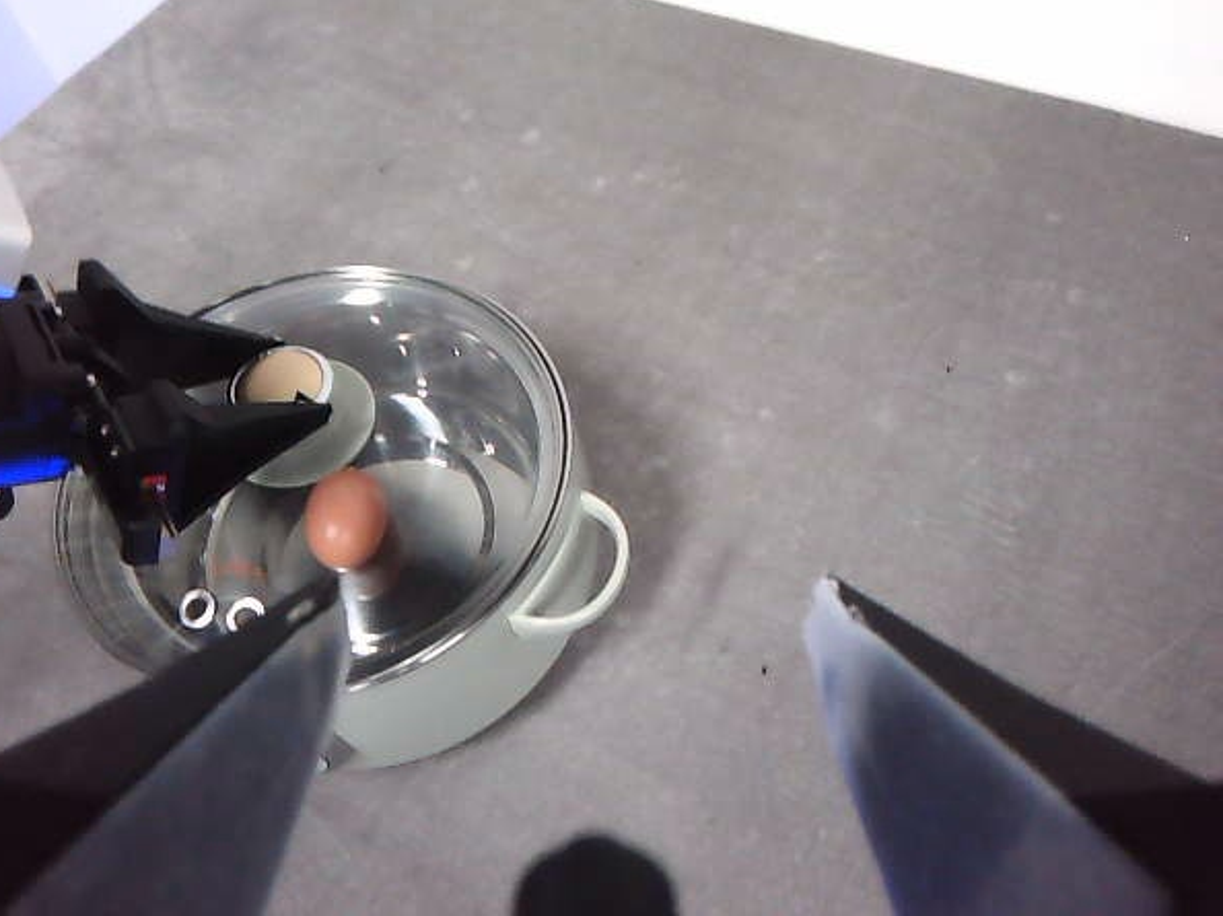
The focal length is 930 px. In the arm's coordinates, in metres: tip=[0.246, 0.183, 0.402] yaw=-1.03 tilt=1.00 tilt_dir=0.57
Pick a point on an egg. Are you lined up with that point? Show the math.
Egg: at (348, 517)
Spot straight below the gripper: below the image
Gap right in the image ≈ -0.133 m
Gap up in the image ≈ 0.185 m
Image right, in the arm's axes = (cos(yaw), sin(yaw)) = (cos(-1.03), sin(-1.03)) = (0.515, -0.857)
Image up, in the arm's axes = (-sin(yaw), cos(yaw)) = (0.857, 0.515)
Move = gap right × image right + gap up × image up = -0.133 × (0.515, -0.857) + 0.185 × (0.857, 0.515) = (0.090, 0.209) m
New position = tip + move = (0.246, 0.183) + (0.090, 0.209) = (0.336, 0.392) m
Length of the move = √(0.090² + 0.209²) = 0.228 m
Lined up (within 0.02 m)? 0.228 ≥ 0.02, so no
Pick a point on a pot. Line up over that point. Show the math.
Pot: at (445, 700)
Spot straight below the gripper: below the image
Gap right in the image ≈ -0.074 m
Gap up in the image ≈ 0.089 m
Image right, in the arm's axes = (cos(yaw), sin(yaw)) = (cos(-1.03), sin(-1.03)) = (0.515, -0.857)
Image up, in the arm's axes = (-sin(yaw), cos(yaw)) = (0.857, 0.515)
Move = gap right × image right + gap up × image up = -0.074 × (0.515, -0.857) + 0.089 × (0.857, 0.515) = (0.038, 0.109) m
New position = tip + move = (0.246, 0.183) + (0.038, 0.109) = (0.284, 0.292) m
Length of the move = √(0.038² + 0.109²) = 0.115 m
Lined up before moving (within 0.02 m)? 0.115 ≥ 0.02, so no
